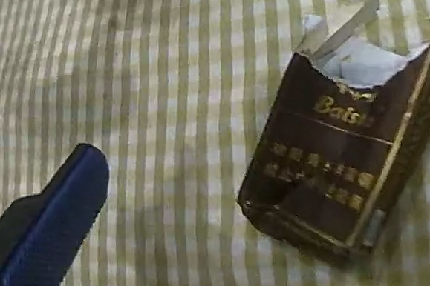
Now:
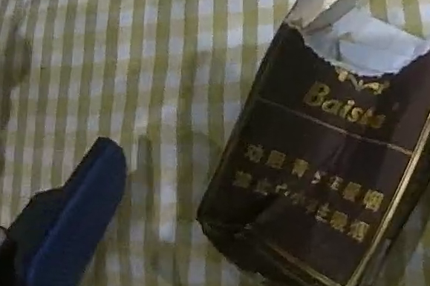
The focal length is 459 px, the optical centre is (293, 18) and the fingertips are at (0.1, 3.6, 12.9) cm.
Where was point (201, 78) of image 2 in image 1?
[236, 95]
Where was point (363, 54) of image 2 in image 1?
[359, 72]
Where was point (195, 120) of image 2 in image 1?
[234, 128]
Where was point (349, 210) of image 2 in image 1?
[348, 187]
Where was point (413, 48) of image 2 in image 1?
[395, 65]
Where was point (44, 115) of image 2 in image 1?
[108, 131]
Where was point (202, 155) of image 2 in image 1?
[240, 155]
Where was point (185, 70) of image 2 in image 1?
[223, 90]
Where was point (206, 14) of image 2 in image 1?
[238, 45]
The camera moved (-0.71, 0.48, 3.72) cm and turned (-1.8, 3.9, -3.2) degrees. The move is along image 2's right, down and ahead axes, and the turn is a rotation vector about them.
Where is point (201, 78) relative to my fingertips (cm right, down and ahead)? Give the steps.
Match in image 1: (236, 95)
Lens distortion: small
Without the rotation = (236, 95) rotated by (1.8, -3.9, 3.2) degrees = (200, 77)
Parallax in x = 200 - 201 = -1 px, too small to triangulate
Estimated depth ≈ 13.5 cm
Right of the camera = (x - centre x) · depth / focal length = (201 - 293) · 13.5 / 459 = -2.7 cm
Down from the camera = (y - centre y) · depth / focal length = (78 - 18) · 13.5 / 459 = 1.8 cm
Offset = (right, down, depth) - fingertips = (-2.7, 1.8, 13.5) - (0.1, 3.6, 12.9) = (-2.8, -1.8, 0.6) cm
Between the fingers? maybe
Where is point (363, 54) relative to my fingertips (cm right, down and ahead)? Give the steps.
Match in image 1: (359, 72)
Lens distortion: small
Without the rotation = (359, 72) rotated by (1.8, -3.9, 3.2) degrees = (325, 60)
Parallax in x = 325 - 363 = -38 px
Pixels from centre = 325 - 293 = 32 px
Depth = (focal length · move right - pixels from centre · move ahead) / parallax = (459 · (-0.71) - 32 · 3.72) / (-38) = (-325.89 - 119.04) / (-38) = -444.93 / (-38) = 11.7 cm
Right of the camera = (x - centre x) · depth / focal length = (363 - 293) · 11.7 / 459 = 1.8 cm
Down from the camera = (y - centre y) · depth / focal length = (54 - 18) · 11.7 / 459 = 0.9 cm
Offset = (right, down, depth) - fingertips = (1.8, 0.9, 11.7) - (0.1, 3.6, 12.9) = (1.7, -2.7, -1.2) cm
Between the fingers? no
